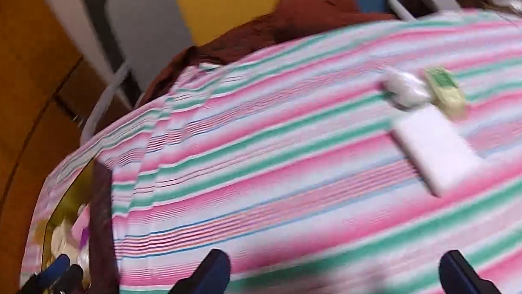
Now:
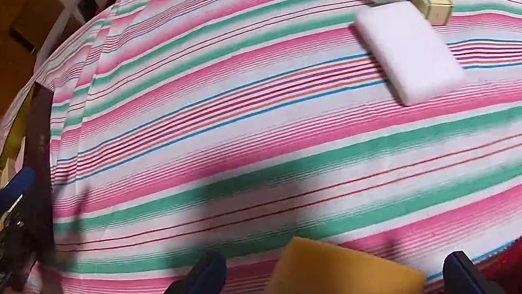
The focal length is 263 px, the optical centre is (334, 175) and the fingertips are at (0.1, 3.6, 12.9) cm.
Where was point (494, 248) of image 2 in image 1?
[515, 293]
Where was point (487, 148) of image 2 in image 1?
[506, 218]
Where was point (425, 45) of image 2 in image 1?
[449, 143]
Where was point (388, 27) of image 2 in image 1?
[418, 132]
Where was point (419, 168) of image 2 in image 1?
[453, 244]
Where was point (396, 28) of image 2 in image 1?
[424, 132]
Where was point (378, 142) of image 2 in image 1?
[420, 227]
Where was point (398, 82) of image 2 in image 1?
[431, 179]
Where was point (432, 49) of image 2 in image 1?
[454, 145]
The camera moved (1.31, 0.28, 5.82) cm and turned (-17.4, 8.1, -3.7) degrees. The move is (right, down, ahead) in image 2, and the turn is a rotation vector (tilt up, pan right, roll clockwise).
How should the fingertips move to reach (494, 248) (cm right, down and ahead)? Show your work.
Same point in image 1: (515, 293)
Lens distortion: too large to triangulate
Depth by eye ≈ 15.7 cm
Right of the camera ≈ 11.5 cm
Down from the camera ≈ 5.2 cm
From the fingertips = (right, down, depth) − fingertips = (11.5, 5.2, 15.7) − (0.1, 3.6, 12.9) = (11.4, 1.6, 2.8) cm
Between the fingers? no
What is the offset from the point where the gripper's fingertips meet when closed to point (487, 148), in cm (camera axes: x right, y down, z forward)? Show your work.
Same point in image 1: (506, 218)
Lens distortion: too large to triangulate
Depth by eye ≈ 17.6 cm
Right of the camera ≈ 11.7 cm
Down from the camera ≈ -2.0 cm
From the fingertips = (right, down, depth) − fingertips = (11.7, -2.0, 17.6) − (0.1, 3.6, 12.9) = (11.6, -5.6, 4.7) cm
Between the fingers? no
